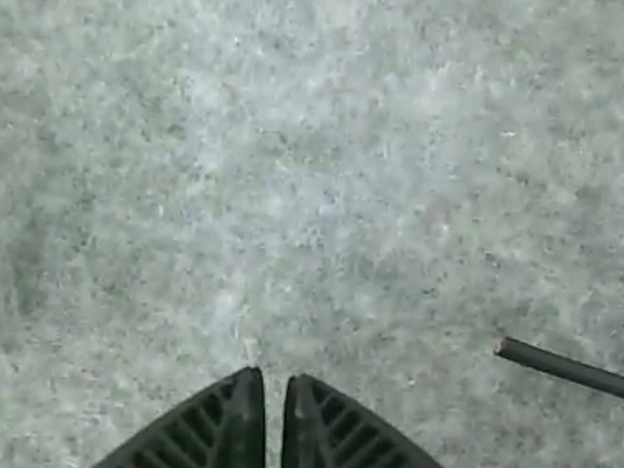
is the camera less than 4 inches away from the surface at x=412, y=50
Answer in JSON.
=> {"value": false}
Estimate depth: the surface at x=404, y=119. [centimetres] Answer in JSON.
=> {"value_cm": 17.1}
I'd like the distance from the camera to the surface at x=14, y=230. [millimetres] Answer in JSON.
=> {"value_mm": 162}
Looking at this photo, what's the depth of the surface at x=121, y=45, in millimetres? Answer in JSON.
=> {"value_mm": 170}
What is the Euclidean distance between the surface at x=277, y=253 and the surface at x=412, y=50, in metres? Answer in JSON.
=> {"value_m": 0.057}
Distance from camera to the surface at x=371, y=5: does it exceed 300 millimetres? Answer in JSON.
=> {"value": false}
